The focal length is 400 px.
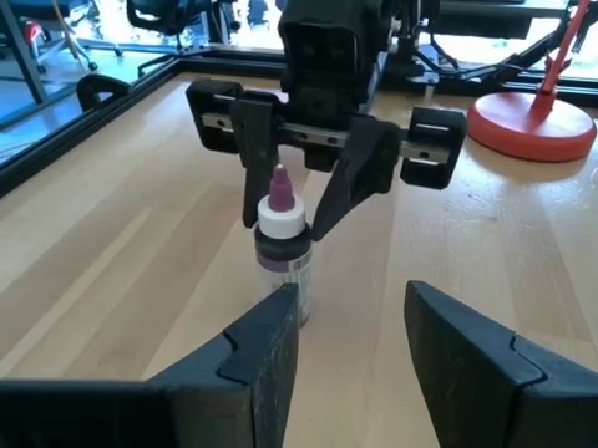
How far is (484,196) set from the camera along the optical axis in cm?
40.5

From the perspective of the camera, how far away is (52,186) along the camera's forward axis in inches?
16.60

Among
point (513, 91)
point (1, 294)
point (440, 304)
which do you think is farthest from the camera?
point (513, 91)

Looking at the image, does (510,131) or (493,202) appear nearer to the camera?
(493,202)

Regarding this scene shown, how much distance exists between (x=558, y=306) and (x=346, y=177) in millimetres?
195

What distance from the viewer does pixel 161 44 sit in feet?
10.702

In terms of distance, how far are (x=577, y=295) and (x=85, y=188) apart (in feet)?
1.498

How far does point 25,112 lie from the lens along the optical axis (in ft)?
8.557

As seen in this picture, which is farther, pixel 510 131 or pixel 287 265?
pixel 510 131

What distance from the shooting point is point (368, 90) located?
0.873 ft

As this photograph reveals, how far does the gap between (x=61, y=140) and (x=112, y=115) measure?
0.092 metres

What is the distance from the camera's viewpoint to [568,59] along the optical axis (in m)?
0.475

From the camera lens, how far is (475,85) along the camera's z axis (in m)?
0.601

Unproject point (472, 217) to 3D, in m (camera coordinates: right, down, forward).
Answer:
(0.164, -0.006, 0.377)

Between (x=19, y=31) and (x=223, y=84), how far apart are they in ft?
10.170

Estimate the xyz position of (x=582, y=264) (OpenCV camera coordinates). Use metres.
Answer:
(0.233, 0.033, 0.326)

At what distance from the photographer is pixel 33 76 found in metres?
2.684

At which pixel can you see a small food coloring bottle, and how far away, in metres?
(280, 254), 0.226 metres
